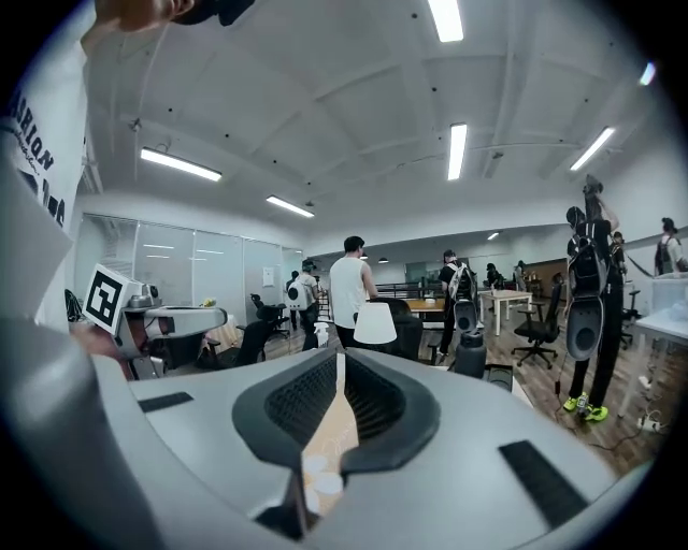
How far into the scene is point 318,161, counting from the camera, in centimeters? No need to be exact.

Point 318,161 sits about 298 cm away.

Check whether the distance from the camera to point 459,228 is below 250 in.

Yes

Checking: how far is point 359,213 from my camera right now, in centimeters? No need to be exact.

I'd say 431 cm.

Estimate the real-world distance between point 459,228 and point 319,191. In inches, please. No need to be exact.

About 133 in, straight-line.

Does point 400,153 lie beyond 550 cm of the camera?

No

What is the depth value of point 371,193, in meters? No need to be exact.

4.11 m from the camera.

